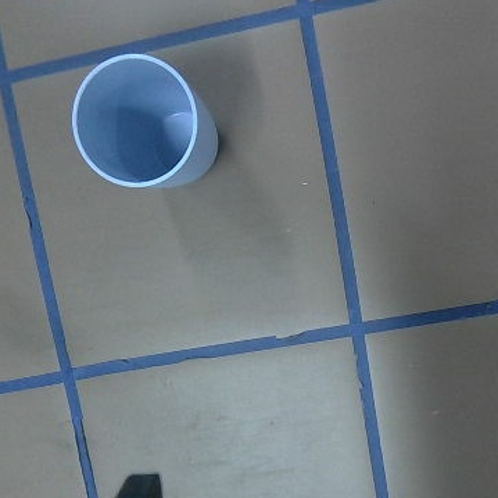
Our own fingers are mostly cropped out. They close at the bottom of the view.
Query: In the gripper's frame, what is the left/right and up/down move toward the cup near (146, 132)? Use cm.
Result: Move 14.1 cm left and 11.4 cm up.
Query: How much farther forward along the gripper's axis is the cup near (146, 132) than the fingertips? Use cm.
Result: Close to 35.1 cm.
